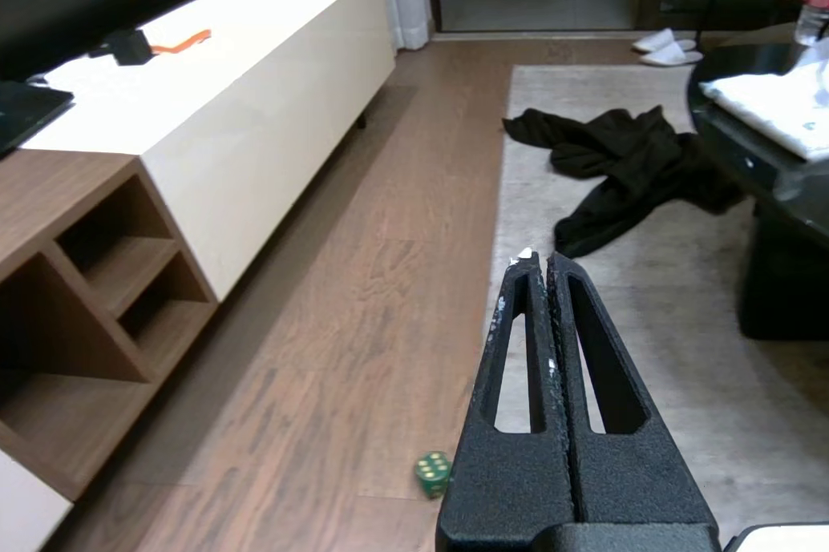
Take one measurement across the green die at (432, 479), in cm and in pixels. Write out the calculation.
True size: about 6.5 cm
Endpoints: (432, 451), (432, 498)
Size in pixels = 498 - 451 = 47 px
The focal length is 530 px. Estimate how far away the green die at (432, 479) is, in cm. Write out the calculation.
Distance from the camera = focal length * true size / size in pixels = 530 * 6.5 / 47 = 73.3 cm
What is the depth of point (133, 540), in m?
0.74
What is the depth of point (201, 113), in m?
0.84
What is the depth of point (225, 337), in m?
1.02
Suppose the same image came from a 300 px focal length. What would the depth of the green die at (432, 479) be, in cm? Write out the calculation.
Distance from the camera = focal length * true size / size in pixels = 300 * 6.5 / 47 = 41.5 cm
